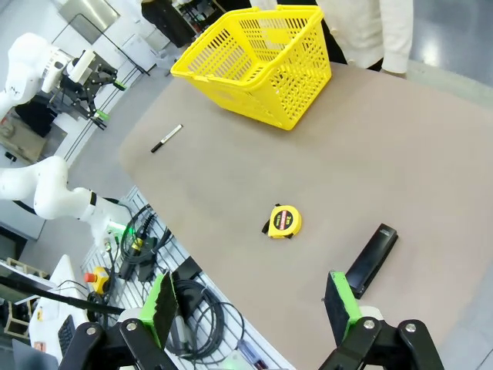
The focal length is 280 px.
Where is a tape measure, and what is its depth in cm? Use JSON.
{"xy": [285, 223], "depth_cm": 49.7}
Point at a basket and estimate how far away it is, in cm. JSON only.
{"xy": [257, 44], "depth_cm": 72.0}
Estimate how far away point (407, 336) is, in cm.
8.1
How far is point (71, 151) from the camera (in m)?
3.93
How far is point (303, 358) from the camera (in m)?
0.39
